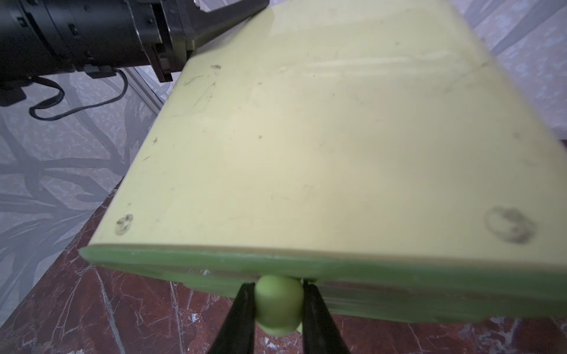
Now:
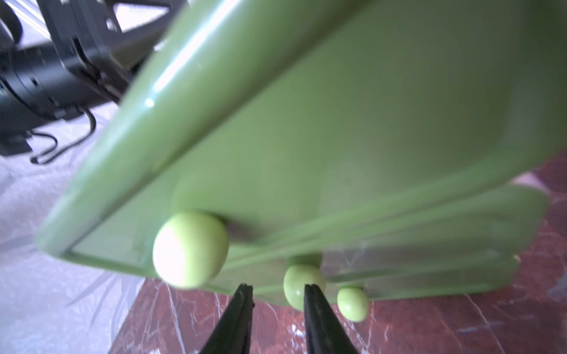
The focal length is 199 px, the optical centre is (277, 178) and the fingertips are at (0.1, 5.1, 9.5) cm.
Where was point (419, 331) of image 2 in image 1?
[376, 352]
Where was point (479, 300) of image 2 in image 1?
[418, 333]
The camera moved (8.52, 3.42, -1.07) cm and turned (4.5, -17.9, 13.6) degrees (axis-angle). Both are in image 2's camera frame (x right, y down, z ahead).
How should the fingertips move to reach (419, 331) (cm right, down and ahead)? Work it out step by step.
Same point in image 1: (376, 352)
Lens distortion: small
Without the rotation = (376, 352) rotated by (-4.5, 17.9, -13.6) degrees = (550, 395)
Shift in x = 550 - 419 = 131 px
Pixels from centre = 550 - 277 = 273 px
Depth = (focal length * move right - pixels from centre * move ahead) / shift = (199 * 8.52 - 273 * (-1.07)) / 131 = (1695.48 - (-292.11)) / 131 = 1987.59 / 131 = 15.2 cm
Right of the camera: about 10.9 cm
Down from the camera: about 10.9 cm
From the fingertips = (right, down, depth) - fingertips = (10.9, 10.9, 15.2) - (0.1, 5.1, 9.5) = (10.8, 5.8, 5.7) cm
If I closed now, would that point be between the fingertips? no
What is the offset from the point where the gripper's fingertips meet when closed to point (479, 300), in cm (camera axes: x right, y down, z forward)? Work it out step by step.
Same point in image 1: (418, 333)
Lens distortion: small
Without the rotation = (418, 333) rotated by (-4.5, 17.9, -13.6) degrees = (625, 368)
Shift in x = 625 - 479 = 146 px
Pixels from centre = 625 - 277 = 348 px
Depth = (focal length * move right - pixels from centre * move ahead) / shift = (199 * 8.52 - 348 * (-1.07)) / 146 = (1695.48 - (-372.36)) / 146 = 2067.84 / 146 = 14.2 cm
Right of the camera: about 14.5 cm
Down from the camera: about 8.1 cm
From the fingertips = (right, down, depth) - fingertips = (14.5, 8.1, 14.2) - (0.1, 5.1, 9.5) = (14.4, 3.0, 4.7) cm
If I closed now, would that point be between the fingertips? no
